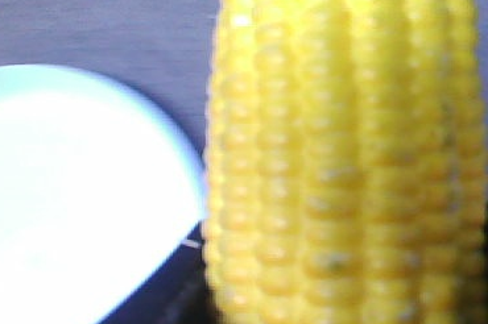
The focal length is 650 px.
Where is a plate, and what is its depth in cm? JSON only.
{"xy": [61, 187], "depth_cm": 32.0}
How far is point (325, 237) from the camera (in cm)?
8.6
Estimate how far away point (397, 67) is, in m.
0.092
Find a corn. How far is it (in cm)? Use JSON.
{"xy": [348, 156], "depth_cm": 8.8}
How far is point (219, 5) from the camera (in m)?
0.351
